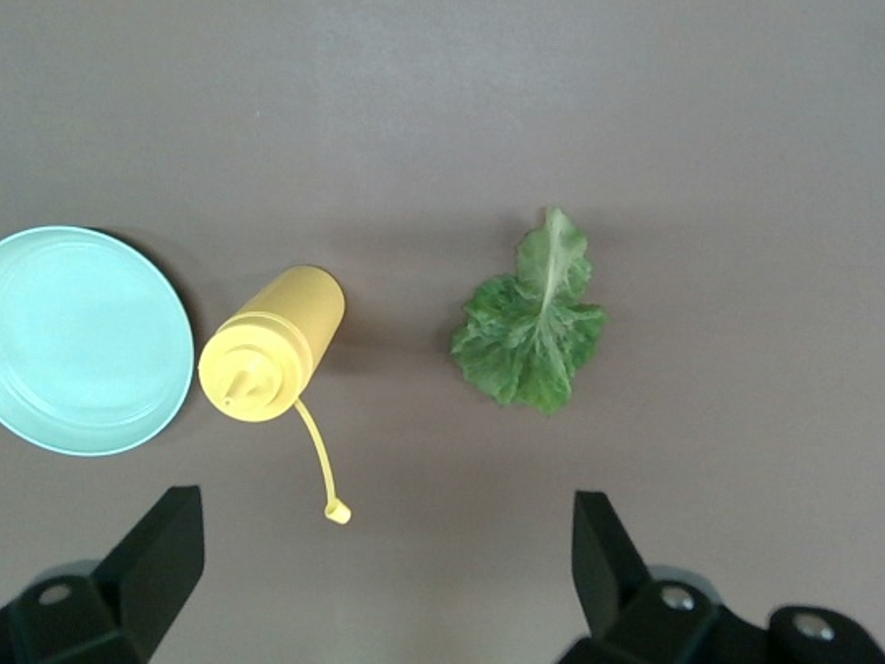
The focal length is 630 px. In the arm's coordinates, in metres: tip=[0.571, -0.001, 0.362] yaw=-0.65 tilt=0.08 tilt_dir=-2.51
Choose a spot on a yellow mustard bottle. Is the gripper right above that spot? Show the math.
Yellow mustard bottle: pixel (259, 361)
Going straight down, the gripper lands at: (428, 263)
Offset right in the picture ≈ -0.093 m
Offset up in the picture ≈ -0.025 m
Picture right, in the arm's axes = (cos(yaw), sin(yaw)) = (cos(-0.65), sin(-0.65)) = (0.796, -0.605)
Picture up, in the arm's axes = (-sin(yaw), cos(yaw)) = (0.605, 0.796)
Move = offset right × picture right + offset up × picture up = -0.093 × (0.796, -0.605) + (-0.025) × (0.605, 0.796) = (-0.089, 0.036) m
New position = tip + move = (0.571, -0.001) + (-0.089, 0.036) = (0.482, 0.035) m
Distance to move = √((-0.089)² + 0.036²) = 0.096 m
Lined up (within 0.02 m)? 0.096 ≥ 0.02, so no
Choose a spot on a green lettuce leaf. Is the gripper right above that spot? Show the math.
Green lettuce leaf: pixel (523, 341)
Going straight down, the gripper lands at: (428, 263)
Offset right in the picture ≈ 0.078 m
Offset up in the picture ≈ -0.063 m
Picture right, in the arm's axes = (cos(yaw), sin(yaw)) = (cos(-0.65), sin(-0.65)) = (0.796, -0.605)
Picture up, in the arm's axes = (-sin(yaw), cos(yaw)) = (0.605, 0.796)
Move = offset right × picture right + offset up × picture up = 0.078 × (0.796, -0.605) + (-0.063) × (0.605, 0.796) = (0.024, -0.097) m
New position = tip + move = (0.571, -0.001) + (0.024, -0.097) = (0.595, -0.098) m
Distance to move = √(0.024² + (-0.097)²) = 0.100 m
Lined up (within 0.02 m)? 0.100 ≥ 0.02, so no
